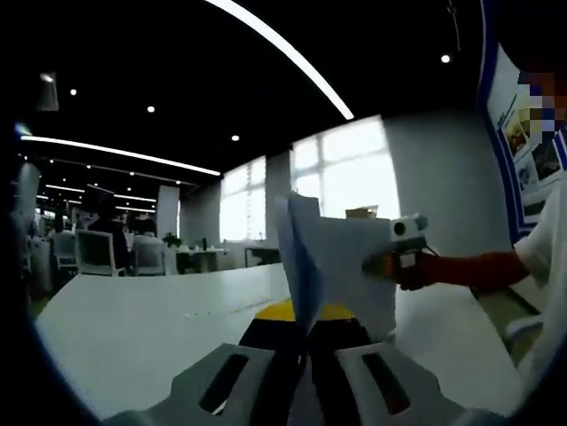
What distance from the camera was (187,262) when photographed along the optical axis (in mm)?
3245

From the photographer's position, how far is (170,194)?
4725 mm

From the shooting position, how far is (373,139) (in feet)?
8.21

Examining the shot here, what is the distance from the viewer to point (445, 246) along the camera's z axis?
1799 mm

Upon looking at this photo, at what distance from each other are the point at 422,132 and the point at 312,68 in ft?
5.67

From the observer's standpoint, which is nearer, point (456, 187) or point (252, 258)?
point (456, 187)

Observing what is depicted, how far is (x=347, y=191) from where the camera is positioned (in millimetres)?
2692

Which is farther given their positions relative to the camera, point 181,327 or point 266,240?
point 266,240

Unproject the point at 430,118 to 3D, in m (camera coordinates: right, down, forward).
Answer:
(1.877, -1.372, 1.961)

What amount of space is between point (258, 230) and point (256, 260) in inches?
24.71

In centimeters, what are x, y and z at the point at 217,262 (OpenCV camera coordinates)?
(-153.9, 90.3, 314.6)

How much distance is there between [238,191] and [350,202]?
2705 mm

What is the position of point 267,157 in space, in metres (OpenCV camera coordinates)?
(-0.676, -1.162, 3.739)

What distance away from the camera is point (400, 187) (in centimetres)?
223.2

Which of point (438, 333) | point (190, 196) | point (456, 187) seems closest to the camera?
point (438, 333)

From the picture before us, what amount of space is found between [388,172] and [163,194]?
575.5 cm

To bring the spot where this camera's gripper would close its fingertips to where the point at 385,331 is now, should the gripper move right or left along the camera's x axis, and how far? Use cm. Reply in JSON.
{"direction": "right", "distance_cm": 14.5}

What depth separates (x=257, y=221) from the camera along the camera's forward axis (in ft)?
12.16

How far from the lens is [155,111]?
2063mm

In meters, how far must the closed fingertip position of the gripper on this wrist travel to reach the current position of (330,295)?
0.12

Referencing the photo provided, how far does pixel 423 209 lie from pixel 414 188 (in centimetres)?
31.0

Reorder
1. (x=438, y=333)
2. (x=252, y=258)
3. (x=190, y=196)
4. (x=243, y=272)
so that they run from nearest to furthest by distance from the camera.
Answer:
(x=438, y=333), (x=243, y=272), (x=252, y=258), (x=190, y=196)

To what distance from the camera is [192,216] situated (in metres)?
5.73

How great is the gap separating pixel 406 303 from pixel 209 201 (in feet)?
18.12

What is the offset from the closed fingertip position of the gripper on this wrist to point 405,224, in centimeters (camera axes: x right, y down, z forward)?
(20.7, -3.0, 19.9)

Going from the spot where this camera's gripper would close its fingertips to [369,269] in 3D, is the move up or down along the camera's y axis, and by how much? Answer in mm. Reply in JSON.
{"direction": "down", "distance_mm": 30}

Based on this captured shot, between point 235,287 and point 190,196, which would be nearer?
point 235,287
